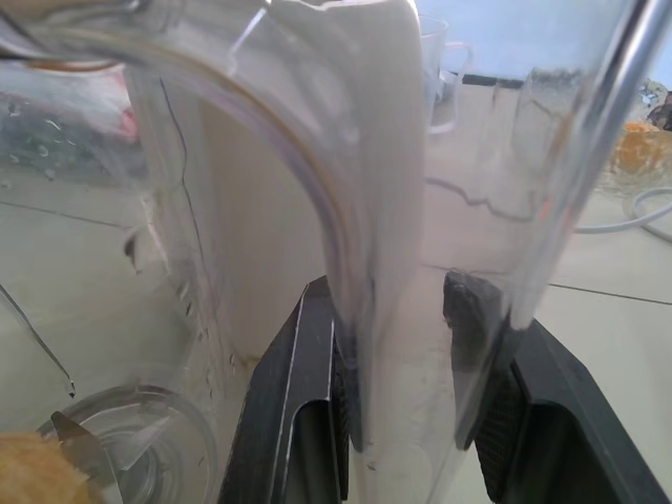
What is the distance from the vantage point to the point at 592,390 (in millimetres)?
64

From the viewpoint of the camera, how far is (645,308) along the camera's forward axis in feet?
0.807

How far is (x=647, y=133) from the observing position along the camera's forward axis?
0.362 meters

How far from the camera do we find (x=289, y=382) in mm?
62

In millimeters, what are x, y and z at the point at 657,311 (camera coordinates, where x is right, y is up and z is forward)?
(194, -36, 245)

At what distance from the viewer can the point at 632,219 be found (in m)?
0.328

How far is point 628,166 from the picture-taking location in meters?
0.361

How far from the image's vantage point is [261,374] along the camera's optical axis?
0.063 metres

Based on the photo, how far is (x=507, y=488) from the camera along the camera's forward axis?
0.222ft

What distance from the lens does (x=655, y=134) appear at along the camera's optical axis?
365 millimetres

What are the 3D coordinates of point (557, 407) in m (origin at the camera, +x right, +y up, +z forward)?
(0.033, -0.023, 0.060)
